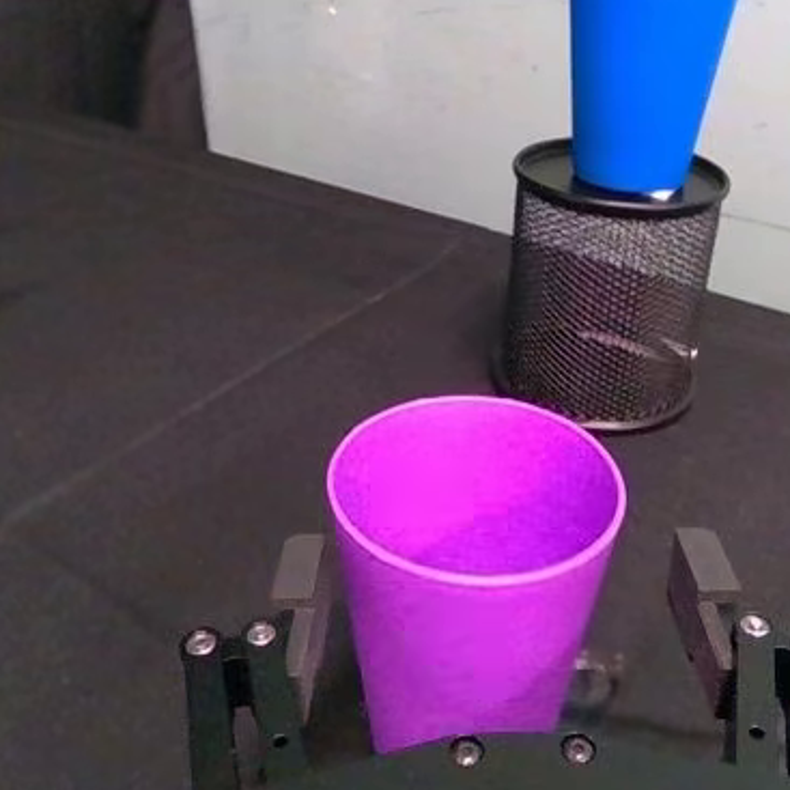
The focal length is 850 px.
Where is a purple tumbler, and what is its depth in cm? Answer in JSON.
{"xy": [474, 580], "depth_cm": 15.3}
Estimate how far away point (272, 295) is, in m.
0.439
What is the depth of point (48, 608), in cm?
24.6
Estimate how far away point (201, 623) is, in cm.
24.4
